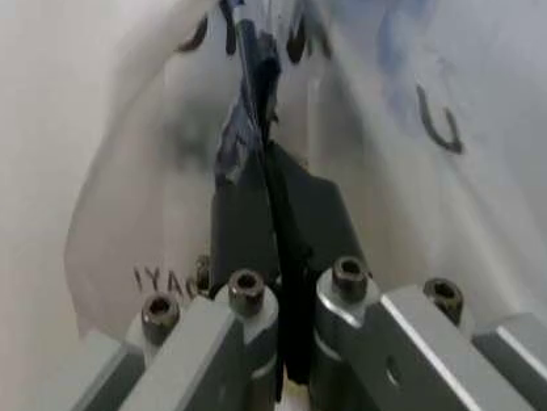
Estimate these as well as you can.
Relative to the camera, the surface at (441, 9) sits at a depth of 10.7 inches.
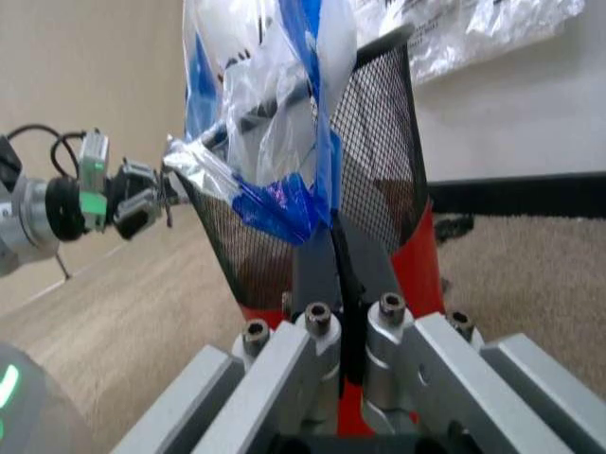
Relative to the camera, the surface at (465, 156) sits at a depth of 20.7 inches.
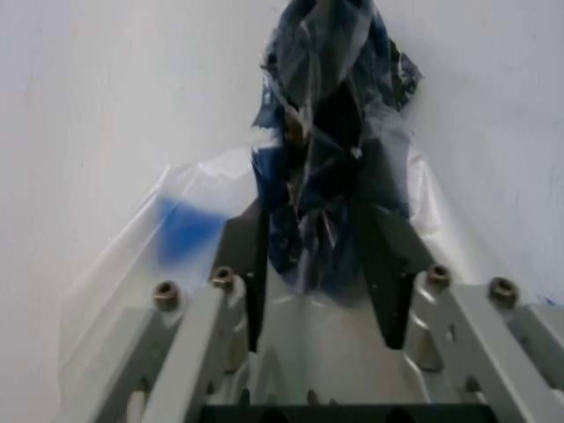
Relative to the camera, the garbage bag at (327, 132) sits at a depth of 4.5 inches.
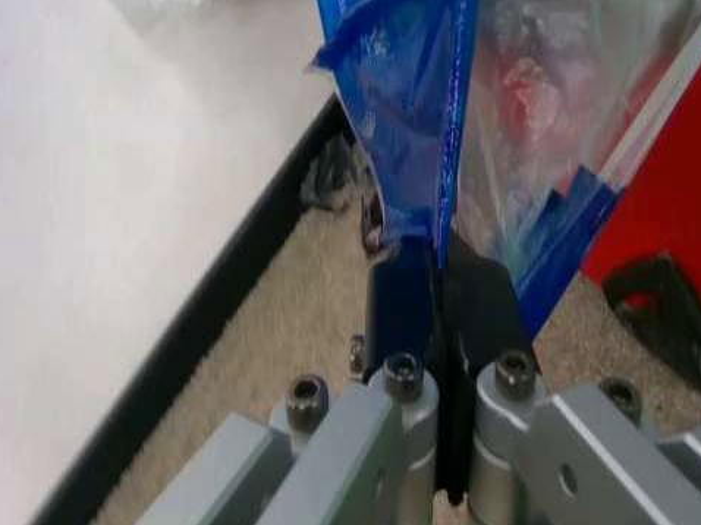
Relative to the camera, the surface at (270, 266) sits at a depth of 20.6 inches.
